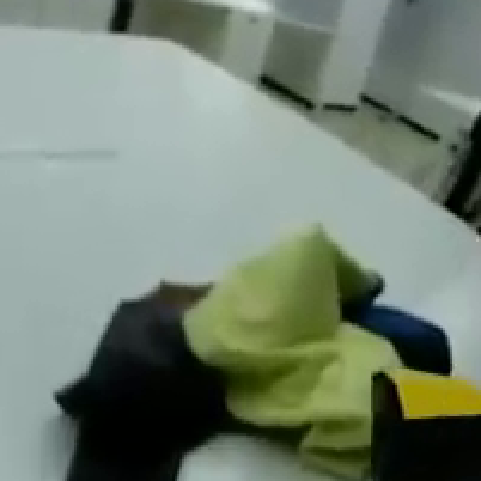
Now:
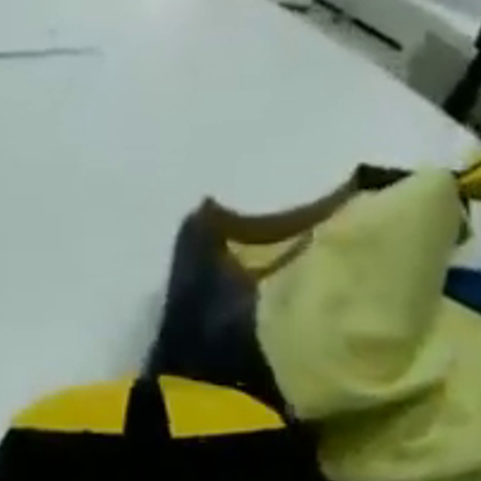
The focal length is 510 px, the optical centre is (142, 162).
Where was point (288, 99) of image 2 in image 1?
[277, 193]
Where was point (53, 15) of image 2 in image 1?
[96, 125]
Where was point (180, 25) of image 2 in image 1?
[199, 133]
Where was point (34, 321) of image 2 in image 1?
[60, 317]
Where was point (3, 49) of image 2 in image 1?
[55, 150]
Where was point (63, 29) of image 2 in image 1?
[102, 136]
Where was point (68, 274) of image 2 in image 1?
[85, 294]
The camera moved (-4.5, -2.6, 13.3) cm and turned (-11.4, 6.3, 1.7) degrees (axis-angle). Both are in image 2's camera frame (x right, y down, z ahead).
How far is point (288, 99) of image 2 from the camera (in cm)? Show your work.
In image 1: (277, 193)
Lens distortion: small
Corrected for the turn = (277, 193) rotated by (11.4, -6.3, -1.7) degrees = (219, 88)
Parallax in x = 219 − 288 = -69 px
Pixels from centre = 219 − 142 = 77 px
Depth = (focal length × move right − pixels from centre × move ahead) / parallax = (510 × (-4.5) − 77 × 13.3) / (-69) = (-2295 − 1024.1) / (-69) = -3319.1 / (-69) = 48.1 cm
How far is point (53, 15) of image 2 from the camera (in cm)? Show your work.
In image 1: (96, 125)
Lens distortion: too large to triangulate
Estimated depth ≈ 48.3 cm
